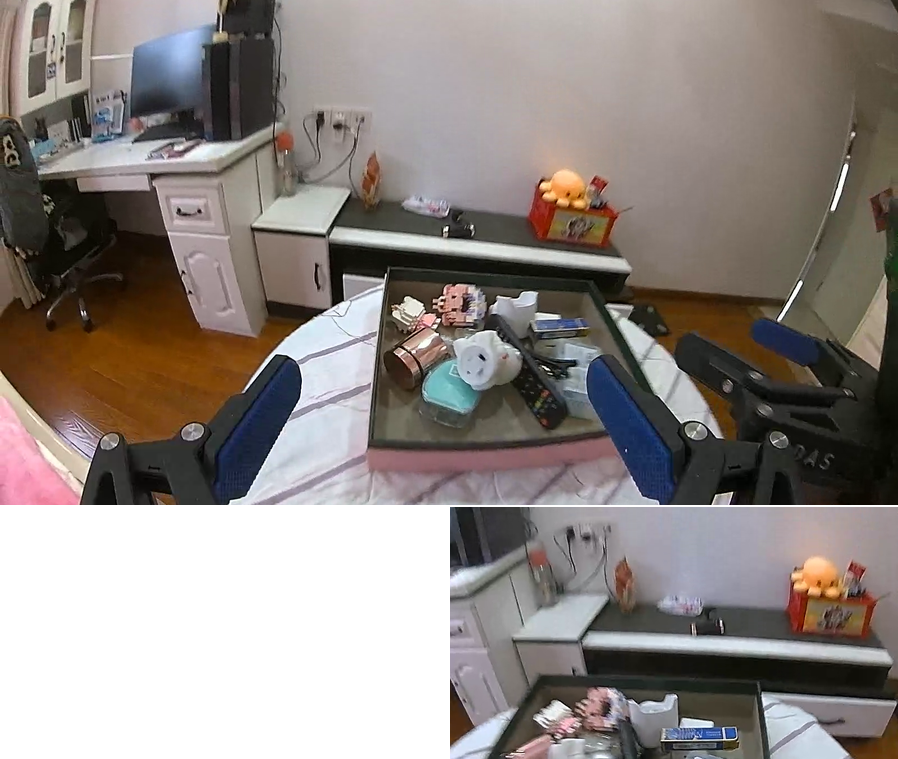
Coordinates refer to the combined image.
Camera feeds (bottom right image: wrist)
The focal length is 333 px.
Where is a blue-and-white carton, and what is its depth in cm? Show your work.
Position in the image: (698, 734)
Opposite edges: (660, 739), (738, 737)
Size in the image = √((738 - 660)² + (739 - 737)²) = 78 px
Actual size ≈ 8.1 cm
Distance = focal length · actual size / size in the image = 333 · 8.1 / 78 = 34.6 cm
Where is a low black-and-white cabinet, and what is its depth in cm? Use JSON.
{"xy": [735, 645], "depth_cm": 114.3}
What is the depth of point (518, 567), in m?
1.261
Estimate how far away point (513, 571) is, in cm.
123.3
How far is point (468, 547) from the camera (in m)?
1.107
